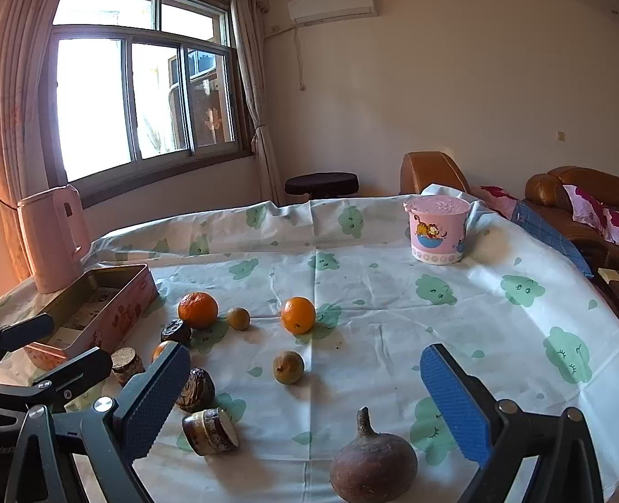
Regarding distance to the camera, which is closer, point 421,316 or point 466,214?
point 421,316

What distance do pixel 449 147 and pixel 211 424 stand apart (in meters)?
2.57

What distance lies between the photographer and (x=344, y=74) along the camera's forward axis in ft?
7.09

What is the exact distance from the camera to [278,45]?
219.7 centimetres

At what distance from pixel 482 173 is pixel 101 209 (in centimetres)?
281.7

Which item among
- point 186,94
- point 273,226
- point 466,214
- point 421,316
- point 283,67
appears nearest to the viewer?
point 421,316

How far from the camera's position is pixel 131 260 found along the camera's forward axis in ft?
1.60

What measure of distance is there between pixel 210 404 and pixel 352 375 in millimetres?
122

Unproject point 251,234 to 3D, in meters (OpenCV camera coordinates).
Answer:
(-0.105, -0.032, 0.499)

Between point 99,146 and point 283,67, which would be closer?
point 99,146

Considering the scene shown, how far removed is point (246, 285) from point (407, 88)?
241.7 centimetres

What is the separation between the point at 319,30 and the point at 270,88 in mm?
774

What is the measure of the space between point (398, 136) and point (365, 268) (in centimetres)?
223.8

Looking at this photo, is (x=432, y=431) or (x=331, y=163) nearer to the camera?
(x=432, y=431)

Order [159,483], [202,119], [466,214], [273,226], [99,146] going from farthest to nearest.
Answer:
1. [202,119]
2. [99,146]
3. [273,226]
4. [466,214]
5. [159,483]

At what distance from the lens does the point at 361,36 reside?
6.409ft

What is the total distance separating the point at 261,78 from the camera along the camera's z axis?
7.061ft

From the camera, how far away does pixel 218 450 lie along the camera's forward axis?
14.2cm

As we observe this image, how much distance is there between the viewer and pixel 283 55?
2.23 m

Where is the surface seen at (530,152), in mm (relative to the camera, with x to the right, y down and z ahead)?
(2002, -928, 1810)

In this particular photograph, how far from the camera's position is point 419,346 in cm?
23.8

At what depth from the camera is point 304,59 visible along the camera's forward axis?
2.21 metres

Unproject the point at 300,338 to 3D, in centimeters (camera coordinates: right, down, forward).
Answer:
(-0.8, 8.6, 26.8)
